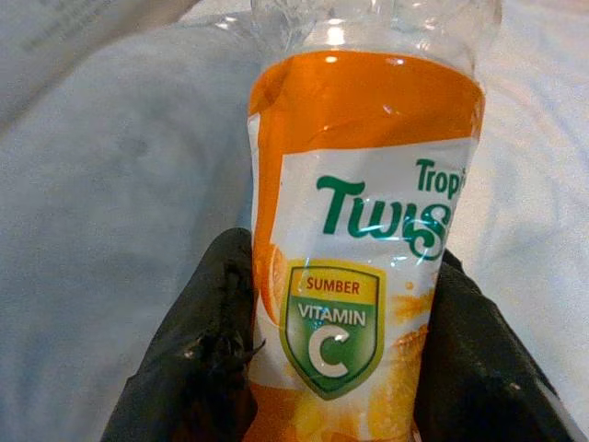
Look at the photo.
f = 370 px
What distance is pixel (522, 313) from the camera at?

19.8 cm

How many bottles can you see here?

One bottle

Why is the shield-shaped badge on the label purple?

The shield-shaped badge isn't purple; it's green and yellow.

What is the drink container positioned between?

Two black gripper fingers

